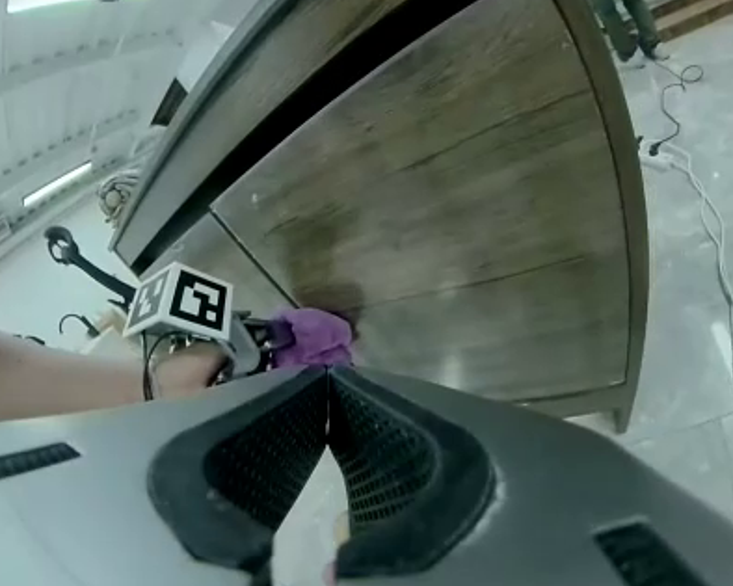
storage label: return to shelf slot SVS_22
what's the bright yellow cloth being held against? the cloth is purple, and it's against the wooden furniture
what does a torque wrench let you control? how tightly a bolt is turned
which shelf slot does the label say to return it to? the label says to return it to shelf slot SVS_22.
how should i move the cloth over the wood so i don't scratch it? gently, following the grain
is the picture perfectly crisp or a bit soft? a bit soft and blurry
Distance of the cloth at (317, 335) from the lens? about 35.2 centimeters
